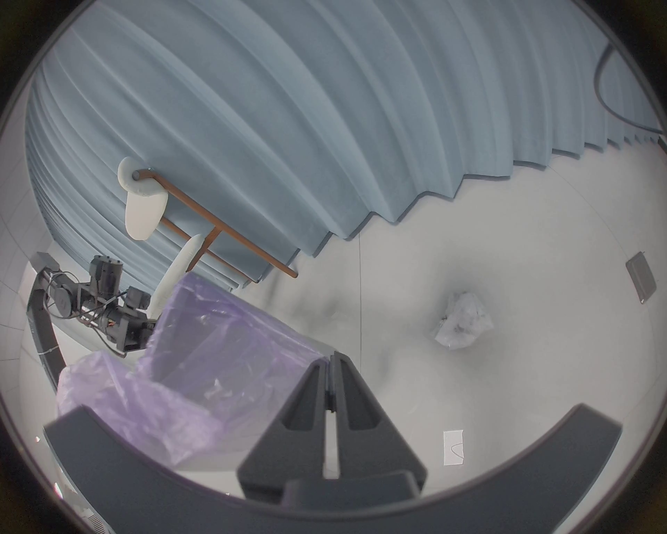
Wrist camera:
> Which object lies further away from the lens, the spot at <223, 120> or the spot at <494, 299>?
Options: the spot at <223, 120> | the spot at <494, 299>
the spot at <223, 120>
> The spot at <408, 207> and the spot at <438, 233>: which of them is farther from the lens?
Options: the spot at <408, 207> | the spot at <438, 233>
the spot at <408, 207>
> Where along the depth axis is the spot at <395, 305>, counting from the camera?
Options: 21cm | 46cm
46cm
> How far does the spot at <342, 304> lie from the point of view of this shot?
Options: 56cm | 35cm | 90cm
56cm
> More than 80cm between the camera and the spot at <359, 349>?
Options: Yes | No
No
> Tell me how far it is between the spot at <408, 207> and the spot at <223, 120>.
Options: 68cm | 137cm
68cm
